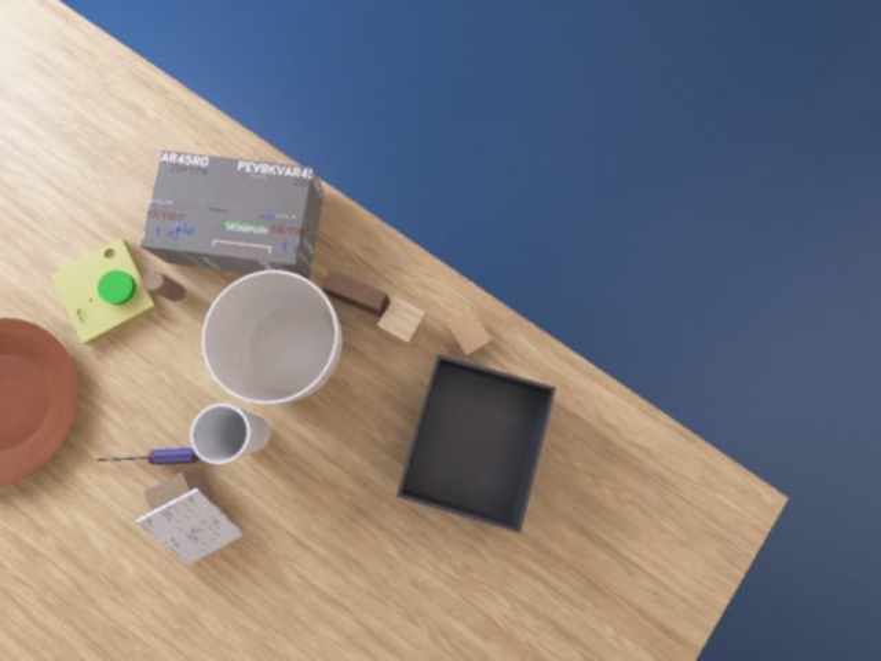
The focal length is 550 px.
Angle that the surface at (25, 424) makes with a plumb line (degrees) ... 90
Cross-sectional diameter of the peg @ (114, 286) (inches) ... 1.9
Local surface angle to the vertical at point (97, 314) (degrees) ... 90
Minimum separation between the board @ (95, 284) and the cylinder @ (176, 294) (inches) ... 0.6
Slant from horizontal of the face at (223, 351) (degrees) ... 81
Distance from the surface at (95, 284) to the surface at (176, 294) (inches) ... 4.6
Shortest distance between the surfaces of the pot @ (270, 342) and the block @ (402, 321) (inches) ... 1.9
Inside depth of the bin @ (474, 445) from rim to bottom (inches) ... 2.5
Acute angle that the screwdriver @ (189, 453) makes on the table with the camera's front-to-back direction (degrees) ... 87
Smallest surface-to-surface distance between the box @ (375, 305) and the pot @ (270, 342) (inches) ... 0.5
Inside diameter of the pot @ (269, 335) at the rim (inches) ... 6.1
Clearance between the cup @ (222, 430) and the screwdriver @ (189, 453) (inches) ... 1.8
